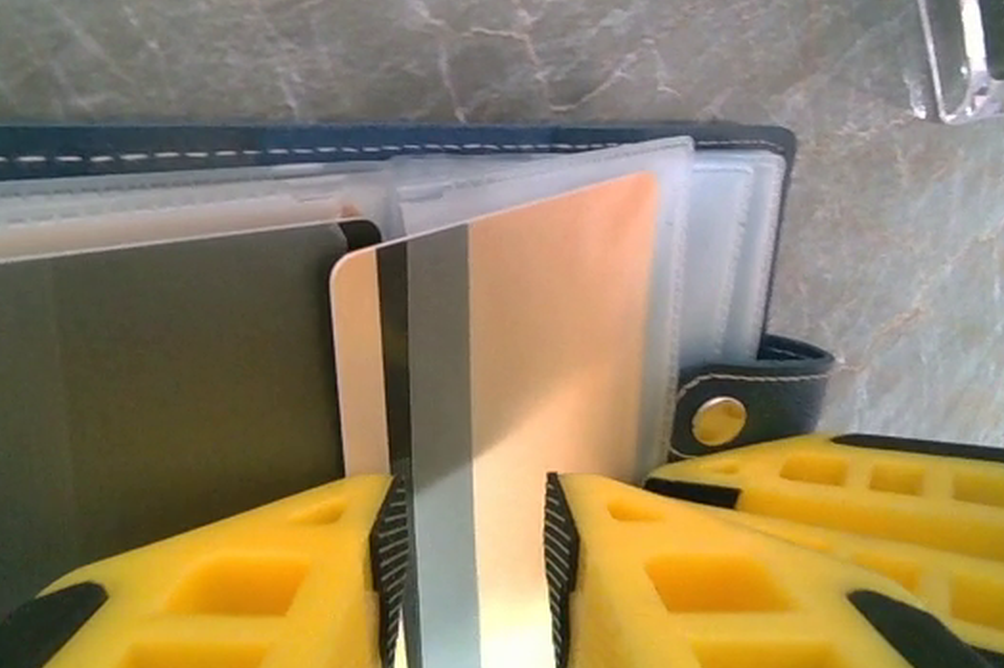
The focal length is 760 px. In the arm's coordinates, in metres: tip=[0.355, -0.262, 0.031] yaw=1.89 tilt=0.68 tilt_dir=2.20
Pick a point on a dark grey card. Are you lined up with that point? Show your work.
Dark grey card: at (92, 422)
Going straight down, the gripper lands at: (445, 486)
Offset right in the picture ≈ -0.039 m
Offset up in the picture ≈ 0.022 m
Picture right, in the arm's axes = (cos(yaw), sin(yaw)) = (cos(1.89), sin(1.89)) = (-0.314, 0.949)
Picture up, in the arm's axes = (-sin(yaw), cos(yaw)) = (-0.949, -0.314)
Move = offset right × picture right + offset up × picture up = -0.039 × (-0.314, 0.949) + 0.022 × (-0.949, -0.314) = (-0.009, -0.044) m
New position = tip + move = (0.355, -0.262) + (-0.009, -0.044) = (0.346, -0.306) m
Distance to move = √((-0.009)² + (-0.044)²) = 0.045 m
Lined up (within 0.02 m)? 0.045 ≥ 0.02, so no
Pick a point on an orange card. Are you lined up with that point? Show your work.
Orange card: at (560, 345)
Going straight down, the gripper lands at: (445, 486)
Offset right in the picture ≈ 0.021 m
Offset up in the picture ≈ 0.014 m
Picture right, in the arm's axes = (cos(yaw), sin(yaw)) = (cos(1.89), sin(1.89)) = (-0.314, 0.949)
Picture up, in the arm's axes = (-sin(yaw), cos(yaw)) = (-0.949, -0.314)
Move = offset right × picture right + offset up × picture up = 0.021 × (-0.314, 0.949) + 0.014 × (-0.949, -0.314) = (-0.020, 0.016) m
New position = tip + move = (0.355, -0.262) + (-0.020, 0.016) = (0.335, -0.246) m
Distance to move = √((-0.020)² + 0.016²) = 0.026 m
Lined up (within 0.02 m)? 0.026 ≥ 0.02, so no
